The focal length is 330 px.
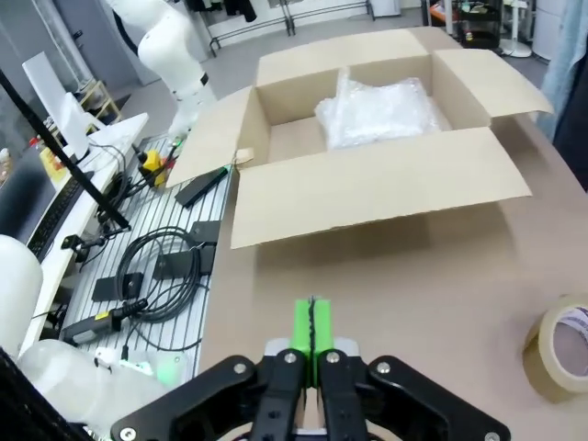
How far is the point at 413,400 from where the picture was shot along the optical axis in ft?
0.27

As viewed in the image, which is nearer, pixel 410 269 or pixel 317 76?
pixel 410 269

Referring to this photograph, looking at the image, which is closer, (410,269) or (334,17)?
(410,269)

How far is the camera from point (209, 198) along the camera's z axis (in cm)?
80.4

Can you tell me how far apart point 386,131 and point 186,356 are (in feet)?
1.68

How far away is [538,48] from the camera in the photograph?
2.06m

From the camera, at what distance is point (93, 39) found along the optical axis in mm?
3533

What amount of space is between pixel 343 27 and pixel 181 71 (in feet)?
10.94

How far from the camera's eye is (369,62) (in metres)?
0.55

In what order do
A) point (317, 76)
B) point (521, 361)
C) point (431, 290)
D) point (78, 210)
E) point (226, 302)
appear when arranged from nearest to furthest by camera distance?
point (521, 361) → point (431, 290) → point (226, 302) → point (317, 76) → point (78, 210)

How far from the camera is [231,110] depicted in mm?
544

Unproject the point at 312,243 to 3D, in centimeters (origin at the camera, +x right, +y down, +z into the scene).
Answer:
(2.5, 2.1, 45.2)

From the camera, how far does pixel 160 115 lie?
10.013ft

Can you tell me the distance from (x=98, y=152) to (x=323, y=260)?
1.03 meters

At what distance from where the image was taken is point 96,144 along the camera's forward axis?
1078mm

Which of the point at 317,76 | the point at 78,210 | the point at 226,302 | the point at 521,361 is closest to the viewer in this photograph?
the point at 521,361

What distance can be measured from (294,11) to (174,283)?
399.7 cm

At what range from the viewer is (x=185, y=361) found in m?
0.54

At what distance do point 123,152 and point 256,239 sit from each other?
882 millimetres

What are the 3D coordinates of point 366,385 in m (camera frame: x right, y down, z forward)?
(0.022, 0.049, 0.094)

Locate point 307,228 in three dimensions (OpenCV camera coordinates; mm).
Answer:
(13, 0, 340)

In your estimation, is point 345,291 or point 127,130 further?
point 127,130

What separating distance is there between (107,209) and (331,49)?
581 millimetres
